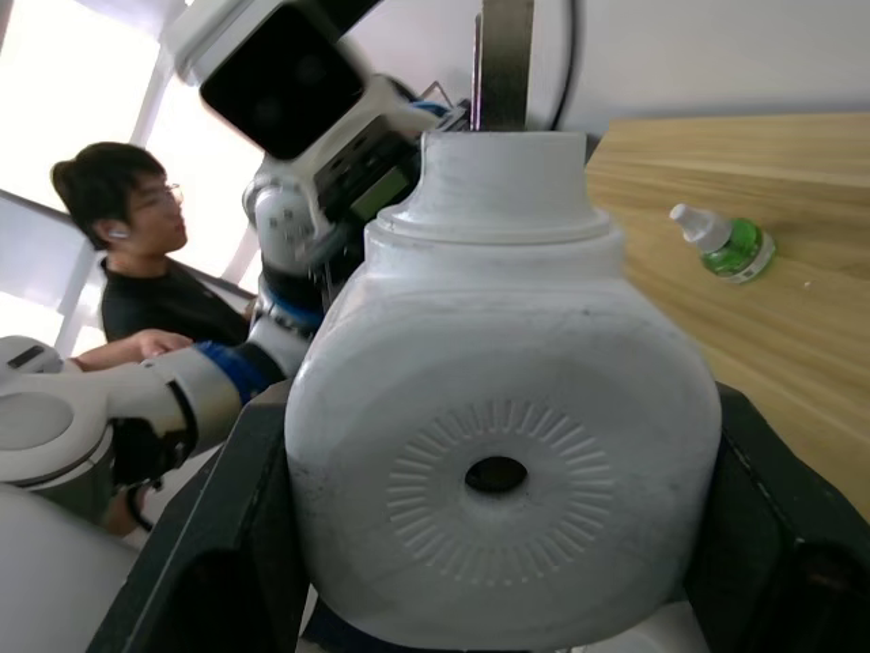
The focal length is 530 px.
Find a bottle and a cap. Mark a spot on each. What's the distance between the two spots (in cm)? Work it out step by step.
Bottle: at (736, 248), depth ≈ 38.6 cm
Cap: at (704, 230), depth ≈ 38.3 cm
Difference across the image ≈ 2.8 cm
Depth difference = 38.6 - 38.3 = 0.3 cm
Distance = √(difference across the image² + depth difference²) = √(2.8² + 0.3²) = 2.8 cm
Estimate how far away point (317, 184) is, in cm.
17.6
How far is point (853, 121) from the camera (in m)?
0.387
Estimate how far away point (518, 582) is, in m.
0.075
